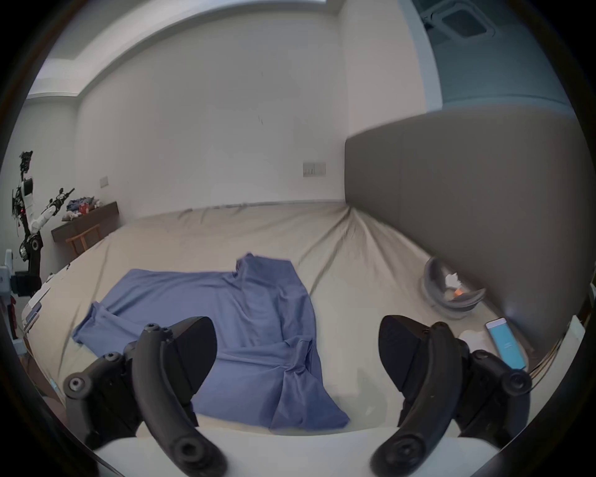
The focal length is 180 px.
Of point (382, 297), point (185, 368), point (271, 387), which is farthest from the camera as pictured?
point (382, 297)

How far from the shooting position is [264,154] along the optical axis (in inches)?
47.12

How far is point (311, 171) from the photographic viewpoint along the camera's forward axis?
4.191ft

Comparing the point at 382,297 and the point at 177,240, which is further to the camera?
the point at 177,240

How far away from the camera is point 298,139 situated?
3.844 ft

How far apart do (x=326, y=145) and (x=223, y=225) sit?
93.5 cm

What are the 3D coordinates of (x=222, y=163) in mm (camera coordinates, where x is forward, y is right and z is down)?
(1187, -572, -571)

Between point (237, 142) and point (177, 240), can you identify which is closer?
point (177, 240)

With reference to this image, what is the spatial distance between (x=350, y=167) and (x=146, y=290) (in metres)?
1.283

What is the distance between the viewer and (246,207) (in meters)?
1.221

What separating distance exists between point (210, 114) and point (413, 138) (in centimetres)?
133.9

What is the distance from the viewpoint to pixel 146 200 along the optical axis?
1.201 meters

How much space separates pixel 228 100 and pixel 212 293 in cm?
135.1

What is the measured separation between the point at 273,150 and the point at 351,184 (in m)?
0.619

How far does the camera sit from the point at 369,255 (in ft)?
1.800

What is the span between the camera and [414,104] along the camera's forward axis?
1.560 ft

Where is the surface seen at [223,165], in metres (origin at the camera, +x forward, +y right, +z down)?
(1.192, -0.567, -0.561)

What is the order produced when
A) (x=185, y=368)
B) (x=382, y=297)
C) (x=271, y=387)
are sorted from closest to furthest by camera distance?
(x=185, y=368) → (x=271, y=387) → (x=382, y=297)

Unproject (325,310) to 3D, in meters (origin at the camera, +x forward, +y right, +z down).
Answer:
(0.351, 0.058, 0.151)

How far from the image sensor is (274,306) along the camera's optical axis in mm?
348

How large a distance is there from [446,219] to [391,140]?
0.430 m

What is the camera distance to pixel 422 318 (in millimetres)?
291

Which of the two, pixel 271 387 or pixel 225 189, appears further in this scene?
pixel 225 189
